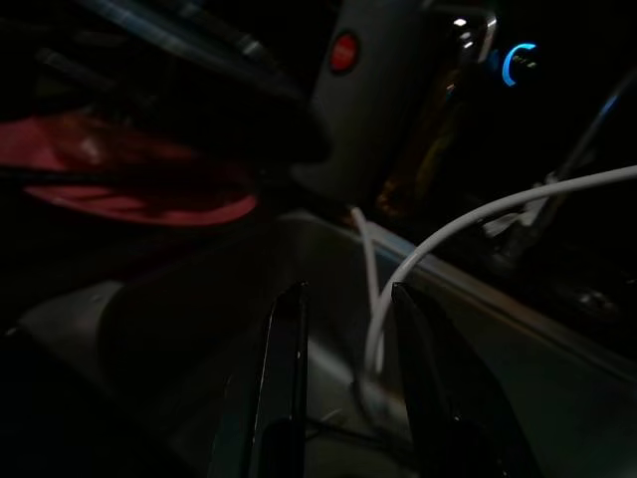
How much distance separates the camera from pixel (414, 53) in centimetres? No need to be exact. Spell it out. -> forty-two centimetres
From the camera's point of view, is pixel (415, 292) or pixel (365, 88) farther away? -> pixel (365, 88)
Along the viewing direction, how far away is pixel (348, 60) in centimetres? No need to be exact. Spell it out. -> forty-three centimetres
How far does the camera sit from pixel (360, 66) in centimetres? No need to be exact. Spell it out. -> forty-two centimetres
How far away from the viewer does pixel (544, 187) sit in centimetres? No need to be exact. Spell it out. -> thirty-six centimetres
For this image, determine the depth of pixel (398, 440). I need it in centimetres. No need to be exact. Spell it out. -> forty-seven centimetres
